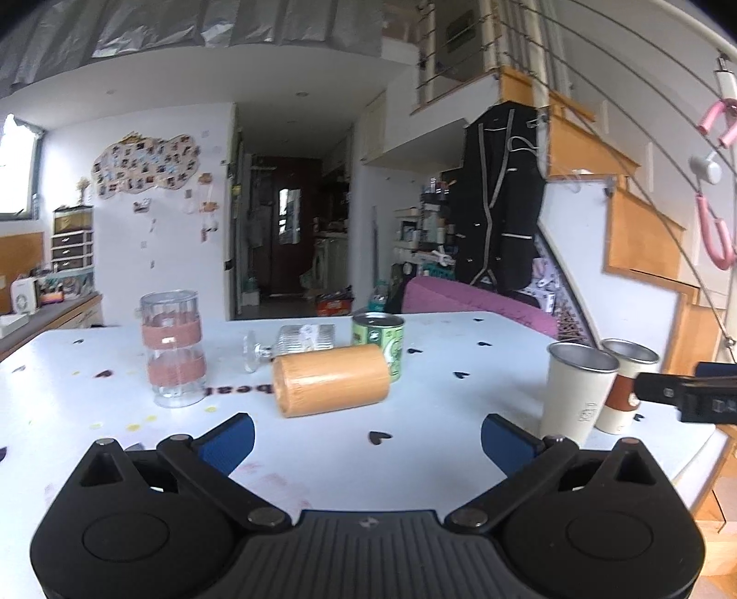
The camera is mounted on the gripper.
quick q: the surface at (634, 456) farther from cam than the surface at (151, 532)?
yes
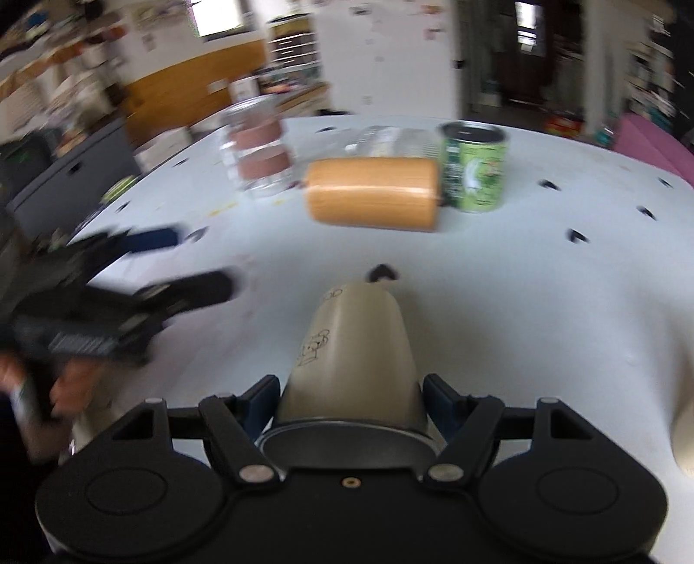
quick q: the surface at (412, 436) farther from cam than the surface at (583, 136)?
no
